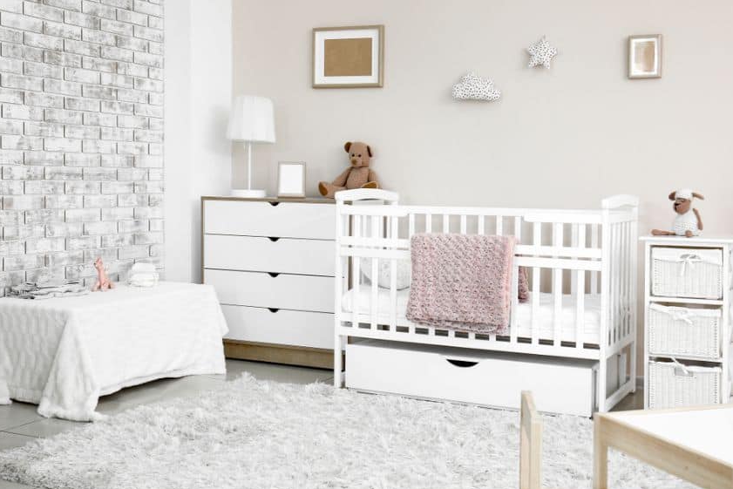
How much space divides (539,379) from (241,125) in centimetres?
198

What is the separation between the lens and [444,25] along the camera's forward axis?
3980 mm

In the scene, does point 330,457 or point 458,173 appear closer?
point 330,457

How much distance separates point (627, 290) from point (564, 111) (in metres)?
0.89

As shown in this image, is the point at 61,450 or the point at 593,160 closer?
the point at 61,450

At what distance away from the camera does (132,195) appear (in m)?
4.13

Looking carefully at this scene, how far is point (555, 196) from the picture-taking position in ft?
12.4

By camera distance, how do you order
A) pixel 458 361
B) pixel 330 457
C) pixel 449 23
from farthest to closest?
1. pixel 449 23
2. pixel 458 361
3. pixel 330 457

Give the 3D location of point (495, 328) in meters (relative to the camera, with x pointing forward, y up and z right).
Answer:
(3.15, -0.32, 0.50)

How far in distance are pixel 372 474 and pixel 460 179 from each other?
190 centimetres

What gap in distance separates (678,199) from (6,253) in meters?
2.79

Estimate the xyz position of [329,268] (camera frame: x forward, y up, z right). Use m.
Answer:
(3.89, -0.11, -0.18)

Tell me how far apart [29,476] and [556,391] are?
187cm

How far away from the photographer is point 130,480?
236cm

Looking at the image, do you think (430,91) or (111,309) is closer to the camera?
(111,309)

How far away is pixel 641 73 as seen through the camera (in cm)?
358

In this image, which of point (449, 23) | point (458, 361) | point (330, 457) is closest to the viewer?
point (330, 457)

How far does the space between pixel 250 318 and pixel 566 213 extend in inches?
68.9

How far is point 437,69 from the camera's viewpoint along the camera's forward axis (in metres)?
4.00

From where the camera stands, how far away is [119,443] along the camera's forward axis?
8.93 ft

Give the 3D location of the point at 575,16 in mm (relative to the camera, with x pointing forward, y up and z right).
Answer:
(3705, 1036, 949)

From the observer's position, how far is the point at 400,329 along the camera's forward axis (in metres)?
3.60

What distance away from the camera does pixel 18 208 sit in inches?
139
